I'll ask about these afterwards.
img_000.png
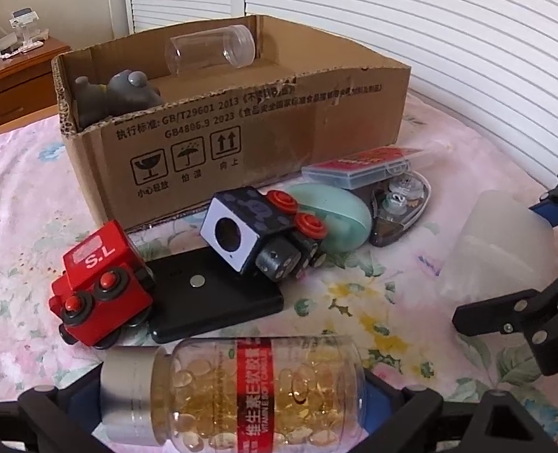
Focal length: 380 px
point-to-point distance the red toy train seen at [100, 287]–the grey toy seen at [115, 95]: 19.2 cm
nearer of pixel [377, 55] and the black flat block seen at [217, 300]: the black flat block seen at [217, 300]
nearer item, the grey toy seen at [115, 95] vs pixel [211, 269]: pixel [211, 269]
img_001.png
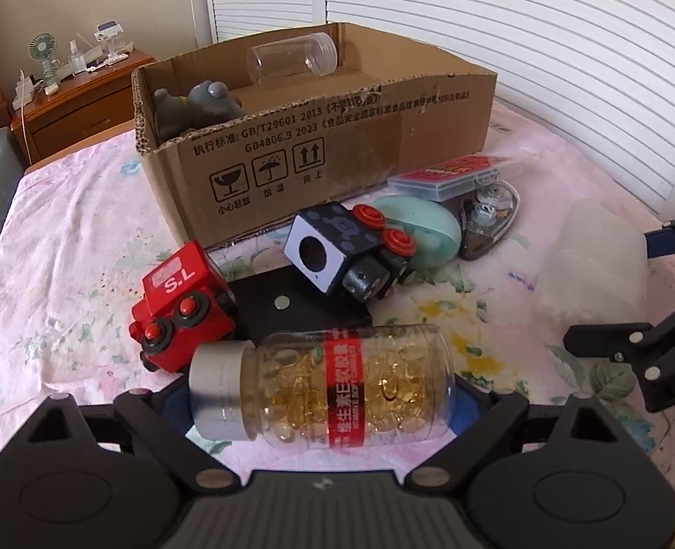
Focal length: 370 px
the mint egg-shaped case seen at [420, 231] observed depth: 19.7 cm
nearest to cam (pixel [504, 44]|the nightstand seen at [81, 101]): pixel [504, 44]
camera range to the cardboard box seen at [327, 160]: 21.3 cm
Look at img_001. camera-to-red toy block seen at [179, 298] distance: 15.4 cm
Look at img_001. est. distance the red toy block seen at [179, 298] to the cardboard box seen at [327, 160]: 11.8 cm
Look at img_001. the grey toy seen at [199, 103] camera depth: 25.5 cm
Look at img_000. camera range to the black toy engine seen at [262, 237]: 17.1 cm
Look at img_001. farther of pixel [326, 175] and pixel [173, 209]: pixel [326, 175]
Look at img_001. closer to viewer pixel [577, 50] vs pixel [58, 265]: pixel [58, 265]
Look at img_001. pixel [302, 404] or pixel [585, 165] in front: pixel [302, 404]
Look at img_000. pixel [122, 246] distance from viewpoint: 16.6 cm
